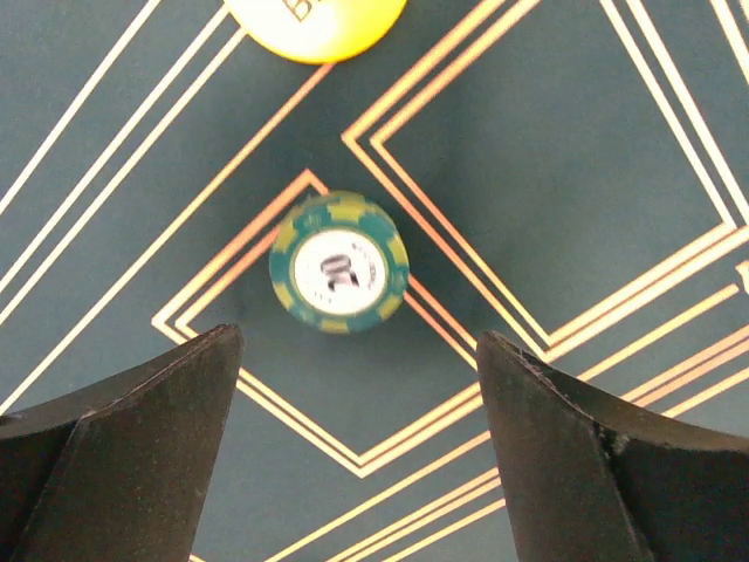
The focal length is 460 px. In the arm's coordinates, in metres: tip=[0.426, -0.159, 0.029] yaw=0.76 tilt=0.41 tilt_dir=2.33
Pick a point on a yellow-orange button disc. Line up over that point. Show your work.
Yellow-orange button disc: pixel (317, 21)
Where the gripper would land: (358, 320)
Error right in the picture ≈ -0.009 m
Error up in the picture ≈ 0.090 m
Picture right, in the arm's axes = (cos(yaw), sin(yaw)) = (cos(0.76), sin(0.76)) = (0.725, 0.689)
Picture up, in the arm's axes = (-sin(yaw), cos(yaw)) = (-0.689, 0.725)
Move = error right · picture right + error up · picture up = -0.009 · (0.725, 0.689) + 0.090 · (-0.689, 0.725) = (-0.069, 0.059) m
Target = tip + move = (0.426, -0.159) + (-0.069, 0.059) = (0.357, -0.100) m
Distance to move = √((-0.069)² + 0.059²) = 0.091 m
Already lined up (within 0.02 m)? 0.091 ≥ 0.02, so no
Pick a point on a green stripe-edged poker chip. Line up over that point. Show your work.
Green stripe-edged poker chip: pixel (341, 264)
Where the gripper would land: (358, 320)
Error right in the picture ≈ -0.004 m
Error up in the picture ≈ 0.030 m
Picture right, in the arm's axes = (cos(yaw), sin(yaw)) = (cos(0.76), sin(0.76)) = (0.725, 0.689)
Picture up, in the arm's axes = (-sin(yaw), cos(yaw)) = (-0.689, 0.725)
Move = error right · picture right + error up · picture up = -0.004 · (0.725, 0.689) + 0.030 · (-0.689, 0.725) = (-0.024, 0.019) m
Target = tip + move = (0.426, -0.159) + (-0.024, 0.019) = (0.402, -0.140) m
Distance to move = √((-0.024)² + 0.019²) = 0.031 m
Already lined up (within 0.02 m)? 0.031 ≥ 0.02, so no
